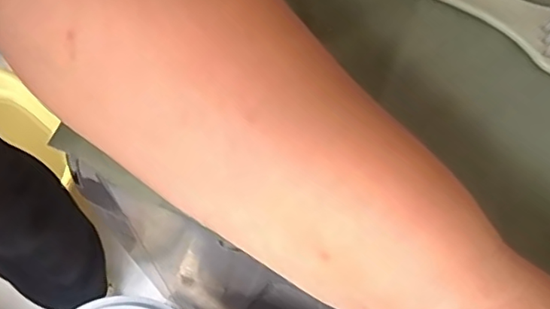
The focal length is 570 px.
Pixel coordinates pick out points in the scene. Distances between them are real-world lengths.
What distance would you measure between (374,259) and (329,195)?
23 millimetres

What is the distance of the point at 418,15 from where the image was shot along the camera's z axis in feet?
0.863

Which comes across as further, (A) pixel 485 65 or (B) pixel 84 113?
(A) pixel 485 65

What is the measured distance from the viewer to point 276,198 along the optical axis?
6.98 inches

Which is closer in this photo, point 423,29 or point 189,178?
point 189,178

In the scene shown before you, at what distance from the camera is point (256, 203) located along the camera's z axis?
18.0 cm

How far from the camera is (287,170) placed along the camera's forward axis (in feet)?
0.569

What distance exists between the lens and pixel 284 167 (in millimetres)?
173

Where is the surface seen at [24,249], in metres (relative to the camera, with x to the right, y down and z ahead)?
(-0.308, 0.116, 0.676)

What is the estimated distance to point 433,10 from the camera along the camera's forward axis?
0.871ft

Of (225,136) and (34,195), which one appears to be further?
(34,195)

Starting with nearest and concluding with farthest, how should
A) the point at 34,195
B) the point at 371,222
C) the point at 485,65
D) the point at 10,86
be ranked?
the point at 371,222 < the point at 485,65 < the point at 34,195 < the point at 10,86

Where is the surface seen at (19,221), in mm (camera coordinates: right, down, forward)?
(-293, 77, 631)

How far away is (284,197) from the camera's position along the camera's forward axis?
176mm

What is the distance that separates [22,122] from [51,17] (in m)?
0.858

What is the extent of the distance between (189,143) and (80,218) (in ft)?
2.235

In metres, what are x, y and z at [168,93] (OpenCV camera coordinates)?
(-0.033, -0.019, 0.175)

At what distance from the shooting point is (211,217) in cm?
19.1

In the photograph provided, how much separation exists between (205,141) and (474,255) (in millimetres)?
83

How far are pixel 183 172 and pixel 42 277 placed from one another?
2.446 feet

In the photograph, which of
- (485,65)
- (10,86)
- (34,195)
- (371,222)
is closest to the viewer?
(371,222)

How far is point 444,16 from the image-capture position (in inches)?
10.44
